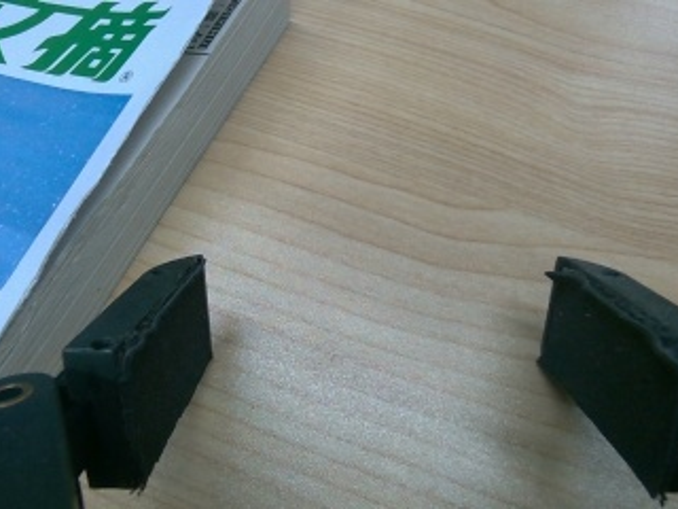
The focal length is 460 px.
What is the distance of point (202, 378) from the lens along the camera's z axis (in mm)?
101

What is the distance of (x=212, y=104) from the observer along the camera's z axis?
0.424 ft

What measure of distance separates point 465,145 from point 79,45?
0.110 m

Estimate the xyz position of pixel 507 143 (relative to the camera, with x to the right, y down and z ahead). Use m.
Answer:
(0.049, -0.032, 0.134)

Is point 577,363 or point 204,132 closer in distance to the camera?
point 577,363

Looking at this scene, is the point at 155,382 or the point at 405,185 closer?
the point at 155,382

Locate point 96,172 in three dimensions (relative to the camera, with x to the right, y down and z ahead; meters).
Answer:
(-0.053, -0.018, 0.099)

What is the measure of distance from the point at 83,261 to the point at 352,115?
84 mm

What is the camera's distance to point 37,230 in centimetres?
9.4

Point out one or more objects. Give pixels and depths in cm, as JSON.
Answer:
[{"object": "light wooden table", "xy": [479, 136], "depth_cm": 13.5}]

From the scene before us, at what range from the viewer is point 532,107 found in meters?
0.141

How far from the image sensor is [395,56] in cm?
15.2

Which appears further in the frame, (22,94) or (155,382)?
(22,94)

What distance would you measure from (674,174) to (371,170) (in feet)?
0.277

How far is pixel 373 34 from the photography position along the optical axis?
157 millimetres

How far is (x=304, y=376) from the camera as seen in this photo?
10.2 cm

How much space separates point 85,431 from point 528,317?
9.2 cm

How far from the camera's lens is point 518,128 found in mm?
137
